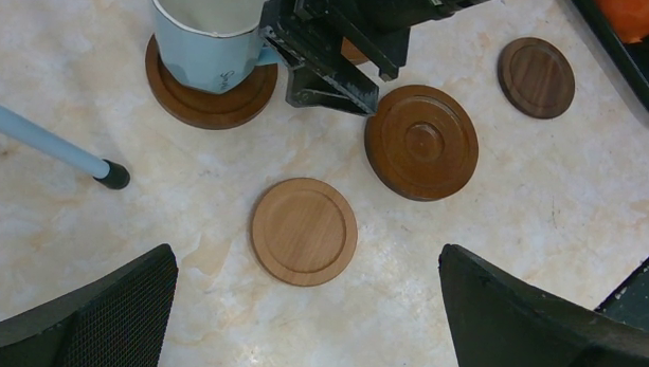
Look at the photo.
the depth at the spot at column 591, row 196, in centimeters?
approximately 47.0 centimeters
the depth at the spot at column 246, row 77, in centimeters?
approximately 35.8 centimeters
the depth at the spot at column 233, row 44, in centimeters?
approximately 29.0 centimeters
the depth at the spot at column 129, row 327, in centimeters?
approximately 10.6 centimeters
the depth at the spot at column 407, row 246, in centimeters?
approximately 40.4 centimeters
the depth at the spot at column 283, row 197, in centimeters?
approximately 37.8 centimeters
